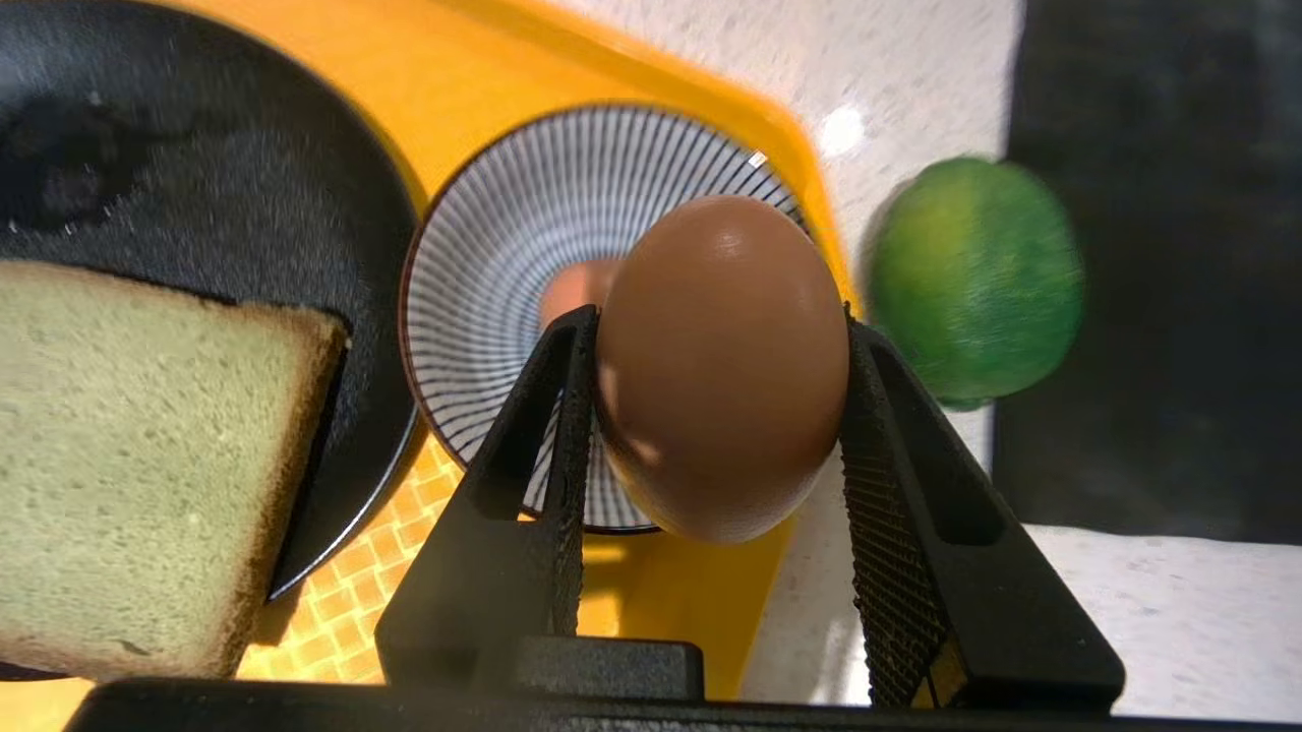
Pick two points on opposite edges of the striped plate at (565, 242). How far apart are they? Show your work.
Actual span ≈ 10.7 cm
Edge pixels: (404, 356), (721, 133)
Span in pixels = sqrt((721 - 404)^2 + (356 - 133)^2) = 388 px
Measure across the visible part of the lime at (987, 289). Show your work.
Actual span ≈ 7.7 cm
Edge pixels: (906, 189), (1053, 369)
Span in pixels = sqrt((1053 - 906)^2 + (369 - 189)^2) = 232 px
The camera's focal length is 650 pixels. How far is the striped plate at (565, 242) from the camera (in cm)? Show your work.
Distance from the camera = focal length * actual span / span in pixels = 650 * 10.7 / 388 = 17.9 cm
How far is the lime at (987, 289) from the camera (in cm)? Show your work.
Distance from the camera = focal length * actual span / span in pixels = 650 * 7.7 / 232 = 21.6 cm
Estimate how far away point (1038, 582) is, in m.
0.073
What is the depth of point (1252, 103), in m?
0.302
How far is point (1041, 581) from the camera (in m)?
0.073
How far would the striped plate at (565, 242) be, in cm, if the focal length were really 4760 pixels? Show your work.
Distance from the camera = focal length * actual span / span in pixels = 4760 * 10.7 / 388 = 131.3 cm
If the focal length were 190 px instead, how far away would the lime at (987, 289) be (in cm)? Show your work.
Distance from the camera = focal length * actual span / span in pixels = 190 * 7.7 / 232 = 6.3 cm
